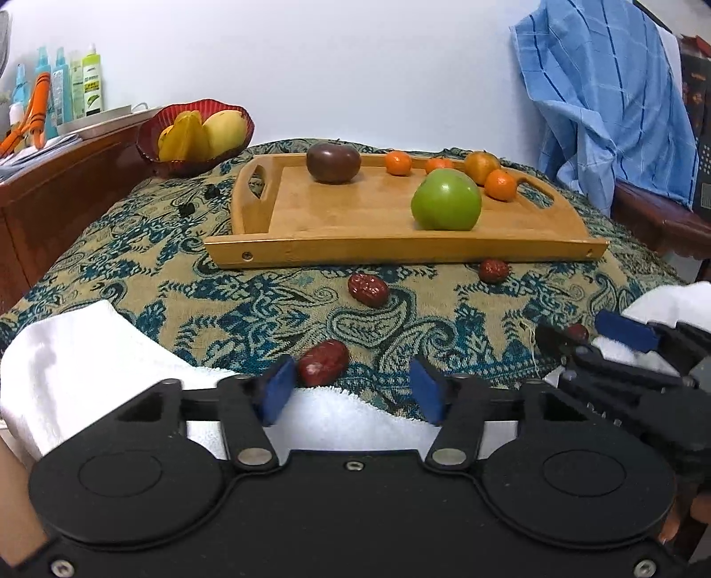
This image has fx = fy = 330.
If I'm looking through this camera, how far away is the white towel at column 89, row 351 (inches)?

Its depth is about 6.1 in.

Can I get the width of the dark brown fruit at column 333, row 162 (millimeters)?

About 65 mm.

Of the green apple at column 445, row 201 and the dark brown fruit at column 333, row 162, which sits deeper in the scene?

Looks like the dark brown fruit.

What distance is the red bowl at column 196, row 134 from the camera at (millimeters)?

Approximately 432 mm.

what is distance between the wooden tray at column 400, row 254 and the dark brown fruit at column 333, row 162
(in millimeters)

Around 168 mm, point to point.

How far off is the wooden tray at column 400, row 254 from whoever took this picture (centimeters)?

25.0 cm from the camera.

